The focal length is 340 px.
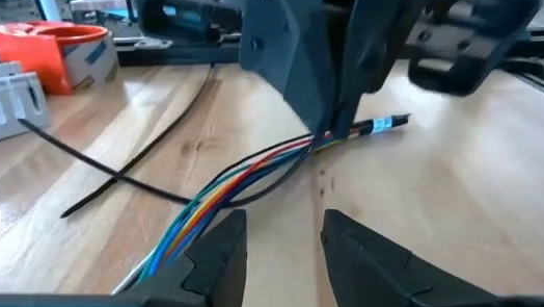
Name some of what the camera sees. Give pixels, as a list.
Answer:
- cables [228, 185]

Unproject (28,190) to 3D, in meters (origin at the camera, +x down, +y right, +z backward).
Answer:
(0.024, -0.160, -0.209)

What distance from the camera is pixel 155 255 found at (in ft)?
0.50

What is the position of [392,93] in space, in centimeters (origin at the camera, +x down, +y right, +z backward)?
(-6.1, 12.1, -35.0)

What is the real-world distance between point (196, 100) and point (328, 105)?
247mm

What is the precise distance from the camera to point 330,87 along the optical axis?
0.12 m

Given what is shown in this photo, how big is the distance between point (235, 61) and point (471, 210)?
13.28 inches

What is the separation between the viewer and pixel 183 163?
0.777ft

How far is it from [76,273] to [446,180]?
218 mm

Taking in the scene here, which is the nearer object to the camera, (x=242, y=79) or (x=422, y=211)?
(x=422, y=211)

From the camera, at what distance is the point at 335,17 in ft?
0.44

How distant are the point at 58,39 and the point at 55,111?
0.09m

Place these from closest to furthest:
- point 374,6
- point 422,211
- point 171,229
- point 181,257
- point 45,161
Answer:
1. point 181,257
2. point 374,6
3. point 171,229
4. point 422,211
5. point 45,161

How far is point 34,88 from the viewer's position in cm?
27.8

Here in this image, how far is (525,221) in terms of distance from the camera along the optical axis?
0.19 metres

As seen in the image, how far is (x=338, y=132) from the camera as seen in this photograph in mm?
118

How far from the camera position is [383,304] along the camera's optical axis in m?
0.07

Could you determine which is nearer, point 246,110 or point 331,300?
point 331,300
